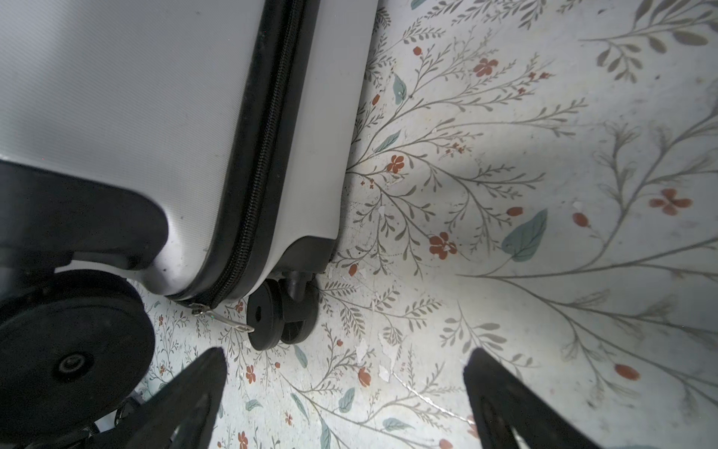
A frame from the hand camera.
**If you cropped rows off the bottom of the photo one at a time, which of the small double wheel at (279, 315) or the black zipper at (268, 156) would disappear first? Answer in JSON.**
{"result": "the small double wheel"}

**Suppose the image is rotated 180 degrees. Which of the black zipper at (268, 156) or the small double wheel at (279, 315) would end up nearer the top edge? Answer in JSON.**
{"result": "the small double wheel"}

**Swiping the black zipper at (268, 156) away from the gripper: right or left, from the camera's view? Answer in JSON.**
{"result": "left"}

